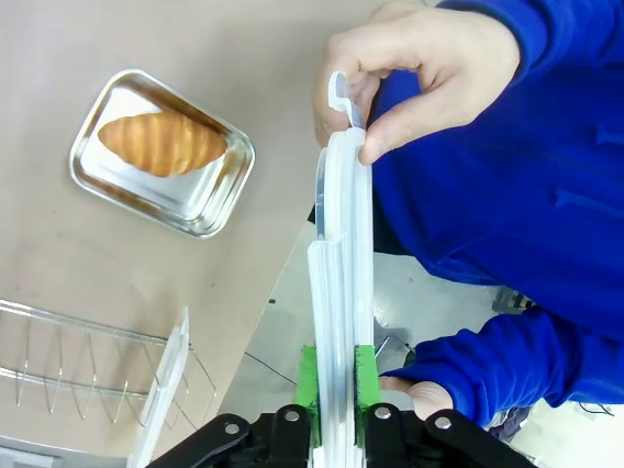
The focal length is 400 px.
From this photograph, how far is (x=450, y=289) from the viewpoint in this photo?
252.1cm

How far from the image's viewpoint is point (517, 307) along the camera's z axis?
2.81m

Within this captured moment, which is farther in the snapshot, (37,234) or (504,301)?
(504,301)

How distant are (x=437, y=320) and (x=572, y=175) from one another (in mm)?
2339

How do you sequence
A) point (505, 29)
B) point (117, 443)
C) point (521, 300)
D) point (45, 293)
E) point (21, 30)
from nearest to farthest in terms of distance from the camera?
point (505, 29) < point (21, 30) < point (45, 293) < point (117, 443) < point (521, 300)

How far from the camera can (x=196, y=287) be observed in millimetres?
497

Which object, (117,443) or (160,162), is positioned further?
(117,443)

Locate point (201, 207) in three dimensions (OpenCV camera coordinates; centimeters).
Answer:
(-13.5, -3.3, 47.5)

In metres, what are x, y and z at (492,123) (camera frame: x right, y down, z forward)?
(0.204, -0.126, 0.409)

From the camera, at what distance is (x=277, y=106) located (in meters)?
0.50

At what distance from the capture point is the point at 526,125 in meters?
0.38

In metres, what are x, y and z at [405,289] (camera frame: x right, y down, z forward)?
(0.536, 0.314, 2.216)

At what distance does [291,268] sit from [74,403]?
4.248ft

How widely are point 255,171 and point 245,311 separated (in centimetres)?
19.6

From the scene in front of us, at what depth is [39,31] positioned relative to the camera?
30.8 centimetres

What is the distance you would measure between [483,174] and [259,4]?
0.34 meters

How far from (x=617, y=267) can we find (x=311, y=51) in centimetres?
45.9

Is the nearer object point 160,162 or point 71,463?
point 160,162

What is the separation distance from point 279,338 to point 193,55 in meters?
1.49

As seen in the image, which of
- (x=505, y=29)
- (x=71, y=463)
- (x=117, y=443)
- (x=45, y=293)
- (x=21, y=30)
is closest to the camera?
(x=505, y=29)

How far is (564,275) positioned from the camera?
373mm

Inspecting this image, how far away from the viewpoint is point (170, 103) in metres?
0.40

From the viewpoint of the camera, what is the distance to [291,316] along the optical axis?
175.0 cm
